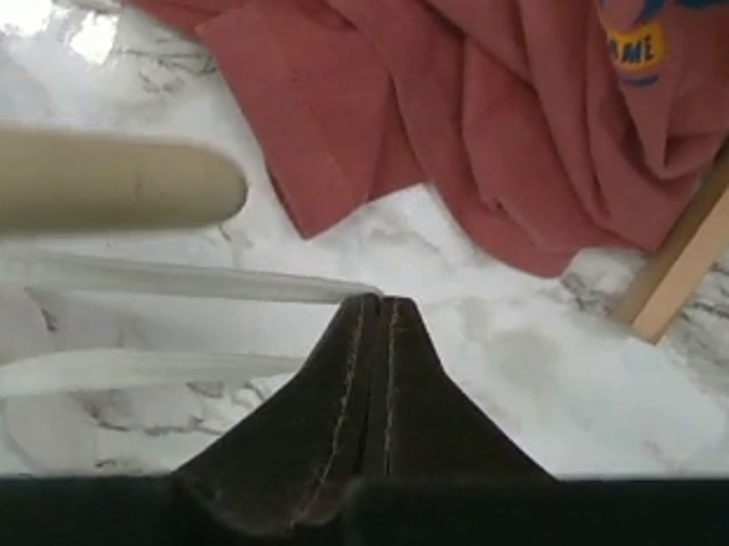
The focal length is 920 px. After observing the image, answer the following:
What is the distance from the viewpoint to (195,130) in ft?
1.039

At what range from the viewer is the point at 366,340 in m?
0.122

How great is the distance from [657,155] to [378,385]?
19.5cm

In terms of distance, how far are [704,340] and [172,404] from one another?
195 mm

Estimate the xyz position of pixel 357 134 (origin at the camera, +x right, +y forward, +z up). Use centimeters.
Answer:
(-0.2, 29.6, 4.5)

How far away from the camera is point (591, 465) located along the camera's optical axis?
1.123ft

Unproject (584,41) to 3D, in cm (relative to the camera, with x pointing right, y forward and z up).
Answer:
(6.8, 27.4, 7.1)

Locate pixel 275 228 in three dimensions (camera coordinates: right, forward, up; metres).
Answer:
(-0.030, 0.322, 0.016)

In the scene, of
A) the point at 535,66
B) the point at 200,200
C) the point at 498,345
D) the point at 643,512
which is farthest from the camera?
the point at 498,345

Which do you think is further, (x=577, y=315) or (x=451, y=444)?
(x=577, y=315)

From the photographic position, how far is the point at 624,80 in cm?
25.5

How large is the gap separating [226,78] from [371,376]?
195mm

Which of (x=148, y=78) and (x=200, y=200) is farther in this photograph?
(x=148, y=78)

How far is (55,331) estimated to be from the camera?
0.330 meters

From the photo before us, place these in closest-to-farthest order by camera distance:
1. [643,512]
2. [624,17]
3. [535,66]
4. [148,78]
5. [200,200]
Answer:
[643,512] → [200,200] → [624,17] → [535,66] → [148,78]

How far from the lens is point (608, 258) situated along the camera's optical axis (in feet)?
1.096

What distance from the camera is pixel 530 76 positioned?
0.293 m

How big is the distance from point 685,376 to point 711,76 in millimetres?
123

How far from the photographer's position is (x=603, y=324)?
337 millimetres

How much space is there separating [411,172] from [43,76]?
128 mm

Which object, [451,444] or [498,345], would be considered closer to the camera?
[451,444]

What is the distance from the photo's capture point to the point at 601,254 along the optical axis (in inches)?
13.13

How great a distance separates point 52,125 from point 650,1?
19.7 centimetres
